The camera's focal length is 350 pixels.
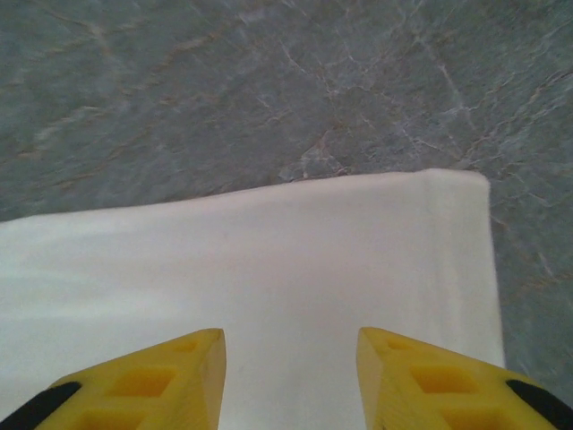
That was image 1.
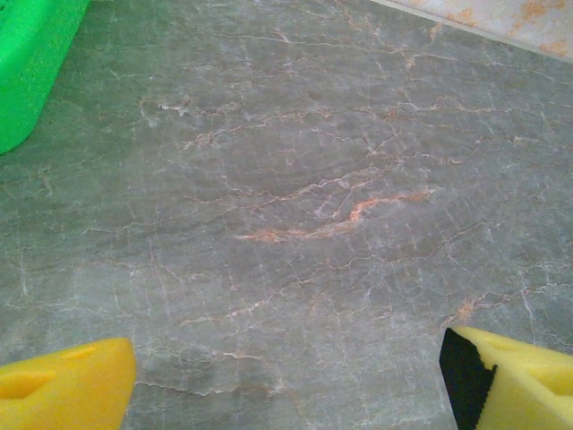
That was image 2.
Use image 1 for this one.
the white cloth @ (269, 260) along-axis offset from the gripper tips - 2.5 inches
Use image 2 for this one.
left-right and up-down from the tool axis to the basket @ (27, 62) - Left: 5.0 inches / up: 2.6 inches
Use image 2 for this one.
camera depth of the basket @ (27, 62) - 6.7 inches
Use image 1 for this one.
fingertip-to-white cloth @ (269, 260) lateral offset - Left: 0.4 inches
